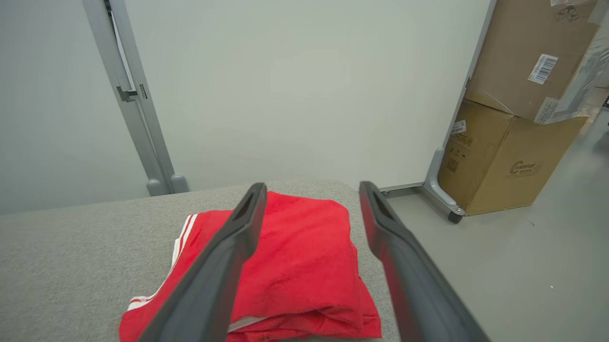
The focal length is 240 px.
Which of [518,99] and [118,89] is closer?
[118,89]

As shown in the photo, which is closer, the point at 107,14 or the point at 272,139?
the point at 107,14

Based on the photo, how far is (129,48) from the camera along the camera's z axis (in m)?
0.494

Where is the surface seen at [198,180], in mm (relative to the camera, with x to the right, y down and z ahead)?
(-315, 32, 701)

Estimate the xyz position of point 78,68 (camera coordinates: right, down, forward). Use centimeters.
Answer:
(-48.2, -21.8, 48.2)

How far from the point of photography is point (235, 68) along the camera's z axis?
1.875 feet

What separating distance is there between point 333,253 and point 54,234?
38.7 centimetres

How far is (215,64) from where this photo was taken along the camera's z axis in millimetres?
556

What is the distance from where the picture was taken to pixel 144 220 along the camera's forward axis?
347 mm

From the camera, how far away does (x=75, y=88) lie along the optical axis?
19.66 inches

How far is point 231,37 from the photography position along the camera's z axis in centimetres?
53.4

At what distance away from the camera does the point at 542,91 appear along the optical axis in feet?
2.079

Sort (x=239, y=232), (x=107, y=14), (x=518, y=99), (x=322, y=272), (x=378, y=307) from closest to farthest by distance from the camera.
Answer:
1. (x=239, y=232)
2. (x=322, y=272)
3. (x=378, y=307)
4. (x=107, y=14)
5. (x=518, y=99)

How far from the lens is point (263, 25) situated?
0.537 m

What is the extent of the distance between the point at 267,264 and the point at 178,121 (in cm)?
53.3

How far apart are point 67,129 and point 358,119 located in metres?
0.767

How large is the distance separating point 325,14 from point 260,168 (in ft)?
1.492
